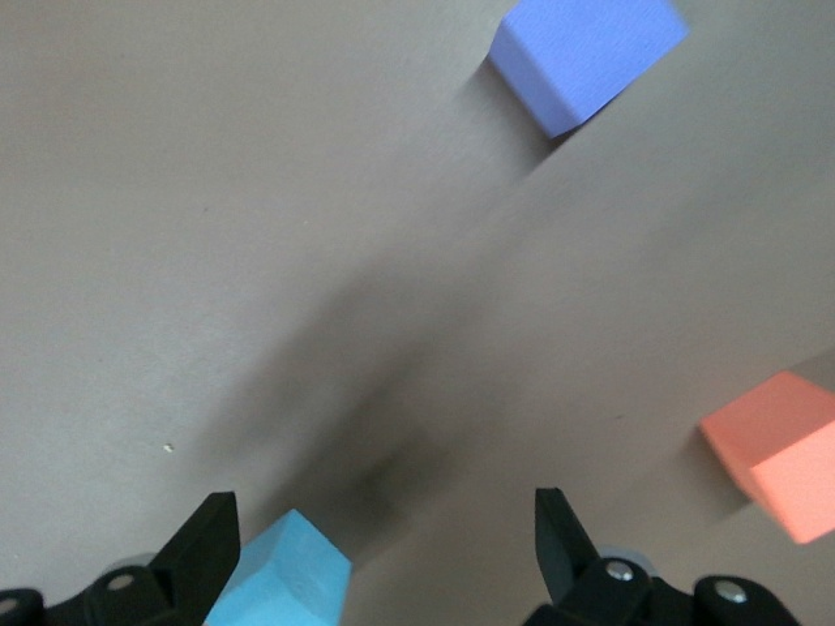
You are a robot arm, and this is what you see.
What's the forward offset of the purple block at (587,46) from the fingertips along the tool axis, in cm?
Around 7.9 cm forward.
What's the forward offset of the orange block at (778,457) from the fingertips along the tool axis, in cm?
Around 11.0 cm forward.
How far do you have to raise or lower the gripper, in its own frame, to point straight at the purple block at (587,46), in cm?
Move the gripper 17.2 cm up.
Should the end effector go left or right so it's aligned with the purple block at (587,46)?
Right, as far as I can tell.
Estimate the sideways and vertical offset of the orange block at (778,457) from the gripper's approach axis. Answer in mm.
Move 211 mm to the right and 33 mm down.
